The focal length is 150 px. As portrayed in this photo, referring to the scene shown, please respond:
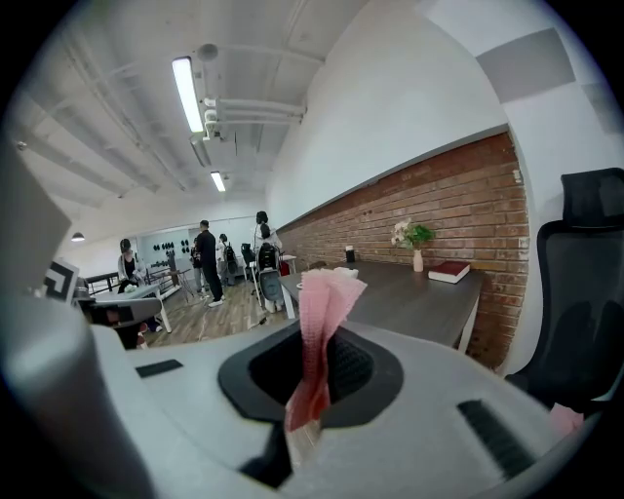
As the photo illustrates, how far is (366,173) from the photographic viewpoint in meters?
1.017

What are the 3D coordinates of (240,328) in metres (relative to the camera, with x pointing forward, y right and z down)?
(1.706, -0.991, 1.138)

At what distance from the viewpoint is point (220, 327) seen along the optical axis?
5.658ft

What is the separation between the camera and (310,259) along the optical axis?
2.618 metres

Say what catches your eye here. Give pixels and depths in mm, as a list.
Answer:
- folded pink cloth (324, 298): 86 mm

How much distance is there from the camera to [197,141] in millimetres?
1638

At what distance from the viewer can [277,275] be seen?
2.082m

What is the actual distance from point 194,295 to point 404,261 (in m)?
4.657

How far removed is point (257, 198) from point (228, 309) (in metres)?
4.089

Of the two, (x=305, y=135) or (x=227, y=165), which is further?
(x=227, y=165)

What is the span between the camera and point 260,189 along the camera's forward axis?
519.4 centimetres

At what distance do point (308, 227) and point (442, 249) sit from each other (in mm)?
2002

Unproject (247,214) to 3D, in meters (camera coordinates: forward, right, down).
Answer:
(5.026, -2.423, -1.097)

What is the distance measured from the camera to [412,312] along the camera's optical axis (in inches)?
16.74

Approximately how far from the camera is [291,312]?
1245 mm

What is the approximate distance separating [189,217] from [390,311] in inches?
238.53

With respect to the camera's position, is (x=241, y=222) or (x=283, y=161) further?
(x=241, y=222)

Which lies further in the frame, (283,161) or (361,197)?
(283,161)
